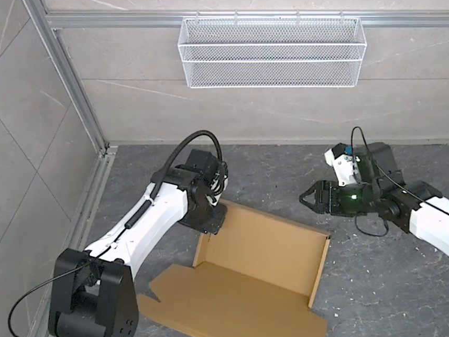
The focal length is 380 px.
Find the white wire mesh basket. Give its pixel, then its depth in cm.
(214, 51), 91.9 cm
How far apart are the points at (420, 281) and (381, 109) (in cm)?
52.6
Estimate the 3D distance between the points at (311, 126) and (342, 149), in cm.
44.6
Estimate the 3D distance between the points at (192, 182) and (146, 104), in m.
0.606
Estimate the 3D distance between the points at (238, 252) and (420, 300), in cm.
44.8
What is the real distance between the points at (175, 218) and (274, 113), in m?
0.657
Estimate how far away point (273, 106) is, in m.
1.160
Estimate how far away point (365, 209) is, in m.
0.716
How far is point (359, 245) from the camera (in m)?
0.997
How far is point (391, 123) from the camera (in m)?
1.219
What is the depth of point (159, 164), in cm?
117.9
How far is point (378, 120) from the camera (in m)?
1.216
